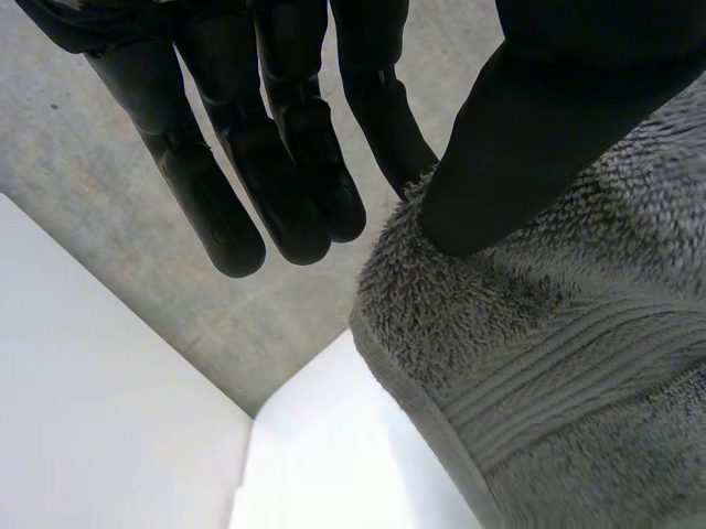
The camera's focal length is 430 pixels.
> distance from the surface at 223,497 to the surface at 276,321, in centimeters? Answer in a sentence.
The segment joining the surface at 223,497 and the surface at 276,321 has a length of 23.9 centimeters.
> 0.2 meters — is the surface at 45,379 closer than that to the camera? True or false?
false
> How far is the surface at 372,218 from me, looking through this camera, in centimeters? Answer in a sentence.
The depth of the surface at 372,218 is 61.0 centimeters.
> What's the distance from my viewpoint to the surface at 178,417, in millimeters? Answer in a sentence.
Seen from the camera, the surface at 178,417 lies at a depth of 509 millimeters.
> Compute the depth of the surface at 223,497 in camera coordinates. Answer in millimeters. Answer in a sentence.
Looking through the camera, the surface at 223,497 is about 462 millimeters away.
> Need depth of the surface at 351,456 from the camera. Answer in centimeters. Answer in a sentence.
The z-distance from the camera to the surface at 351,456 is 38.0 centimeters.
